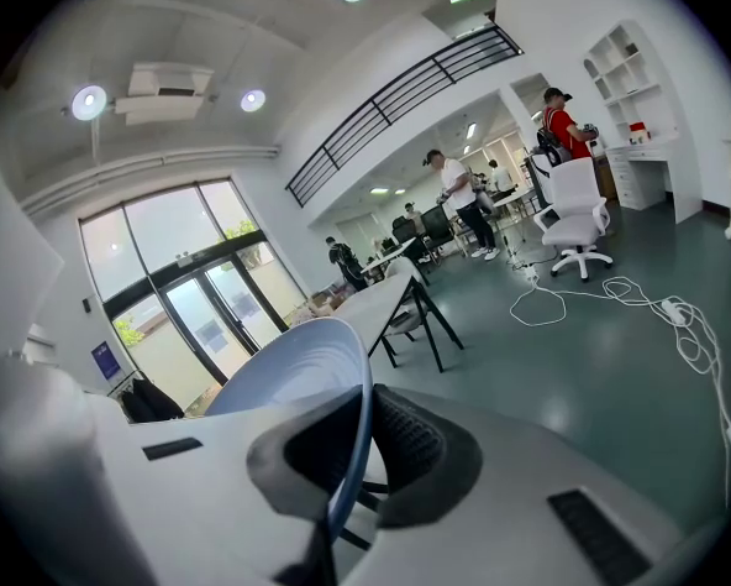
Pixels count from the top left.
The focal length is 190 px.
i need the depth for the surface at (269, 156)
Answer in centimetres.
Around 421.6 cm
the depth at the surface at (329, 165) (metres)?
Around 3.910 m
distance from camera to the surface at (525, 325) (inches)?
Around 41.2 in
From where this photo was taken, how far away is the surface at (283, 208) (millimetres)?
Around 4368 mm
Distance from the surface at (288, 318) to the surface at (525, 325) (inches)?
Around 159.6 in
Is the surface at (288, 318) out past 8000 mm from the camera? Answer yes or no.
No
